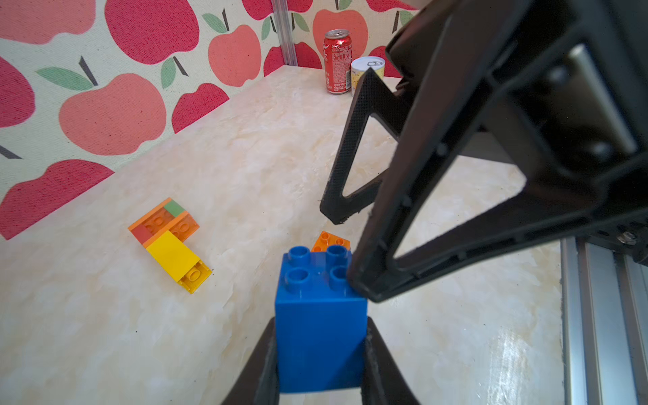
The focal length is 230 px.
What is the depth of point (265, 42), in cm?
72.9
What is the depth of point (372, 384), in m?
0.070
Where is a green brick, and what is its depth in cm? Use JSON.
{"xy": [172, 207], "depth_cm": 33.0}
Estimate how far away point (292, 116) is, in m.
0.528
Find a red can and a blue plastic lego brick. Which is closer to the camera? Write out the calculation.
Red can: pixel (336, 38), depth ≈ 48.9 cm
Blue plastic lego brick: pixel (320, 309), depth ≈ 7.6 cm
Comparison: 7.6 < 48.9
Closer to the camera: blue plastic lego brick
